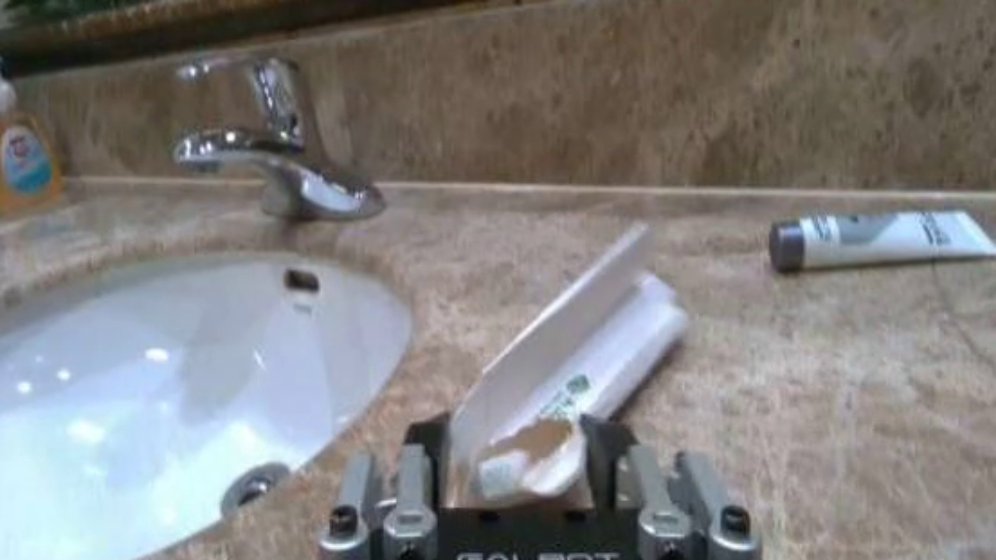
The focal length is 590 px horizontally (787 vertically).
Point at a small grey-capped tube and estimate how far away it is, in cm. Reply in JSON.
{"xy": [881, 240], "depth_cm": 32.9}
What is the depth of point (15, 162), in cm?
80.1
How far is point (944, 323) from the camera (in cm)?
28.2
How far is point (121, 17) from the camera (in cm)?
74.5
